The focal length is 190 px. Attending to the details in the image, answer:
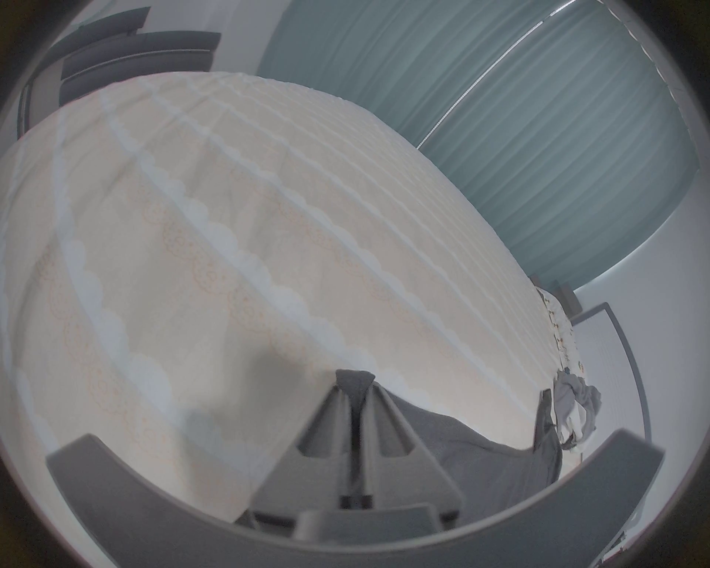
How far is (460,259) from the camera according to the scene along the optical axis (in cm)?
30.0

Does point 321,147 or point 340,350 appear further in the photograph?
point 321,147

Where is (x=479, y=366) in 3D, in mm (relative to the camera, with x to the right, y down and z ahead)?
(141, 93, 183)

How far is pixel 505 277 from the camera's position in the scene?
466mm

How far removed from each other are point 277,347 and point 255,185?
130mm

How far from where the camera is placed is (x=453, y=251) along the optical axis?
0.298m

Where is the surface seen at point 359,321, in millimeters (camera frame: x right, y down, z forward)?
(3, 25, 129)

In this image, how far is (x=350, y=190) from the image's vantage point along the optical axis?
8.30 inches

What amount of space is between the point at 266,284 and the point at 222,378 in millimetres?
56

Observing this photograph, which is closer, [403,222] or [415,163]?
[403,222]

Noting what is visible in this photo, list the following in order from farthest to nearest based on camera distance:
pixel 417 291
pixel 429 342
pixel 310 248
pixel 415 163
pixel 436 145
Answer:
1. pixel 436 145
2. pixel 415 163
3. pixel 417 291
4. pixel 429 342
5. pixel 310 248

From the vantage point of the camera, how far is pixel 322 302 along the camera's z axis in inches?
4.76

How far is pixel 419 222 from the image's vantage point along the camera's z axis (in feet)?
0.903

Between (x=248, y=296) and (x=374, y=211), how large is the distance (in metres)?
0.167

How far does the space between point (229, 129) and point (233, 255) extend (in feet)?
0.606

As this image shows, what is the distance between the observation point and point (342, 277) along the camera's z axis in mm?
140

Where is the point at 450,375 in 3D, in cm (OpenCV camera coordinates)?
(8.6, 8.2, 15.1)

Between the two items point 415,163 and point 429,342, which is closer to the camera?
point 429,342

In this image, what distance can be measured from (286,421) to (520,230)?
1.593 m

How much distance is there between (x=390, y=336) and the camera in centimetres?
13.8

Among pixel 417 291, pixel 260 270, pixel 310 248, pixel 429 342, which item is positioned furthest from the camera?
pixel 417 291

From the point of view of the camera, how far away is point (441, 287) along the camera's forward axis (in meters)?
0.212

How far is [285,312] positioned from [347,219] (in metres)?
0.111
